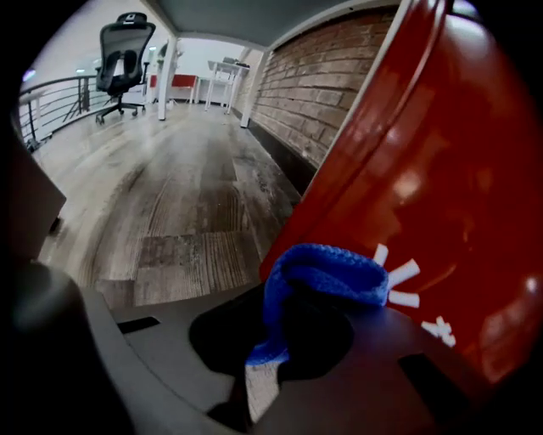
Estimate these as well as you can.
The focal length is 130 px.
- Which is farther out, point (x=176, y=245) or the blue cloth near (x=327, y=273)? Reply in plain English.
- It's point (x=176, y=245).
- What is the distance between the camera and point (x=311, y=218)? Reply in plain English.
- Around 87 millimetres.
- What's the difference between how far point (x=202, y=131) is and how far point (x=242, y=243) is from the camera? Reply in plain English.
- Estimated 418 millimetres.
- Tell me the distance from the viewpoint to point (x=270, y=180). Reply in plain English.
- Depth: 436 millimetres.
- ok so point (x=349, y=239) and point (x=226, y=266), which one is further away from the camera in this shot
Reply in plain English.
- Point (x=226, y=266) sits farther back.
